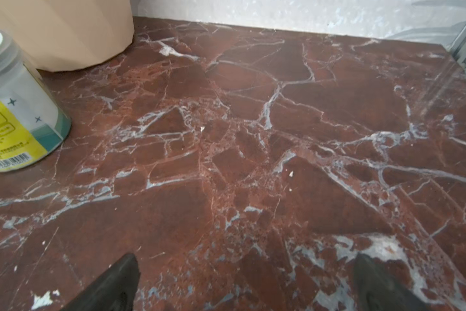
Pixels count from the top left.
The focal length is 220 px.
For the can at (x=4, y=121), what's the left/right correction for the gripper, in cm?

left: 19 cm

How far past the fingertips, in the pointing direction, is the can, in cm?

10 cm

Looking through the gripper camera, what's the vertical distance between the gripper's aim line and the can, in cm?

up: 2 cm

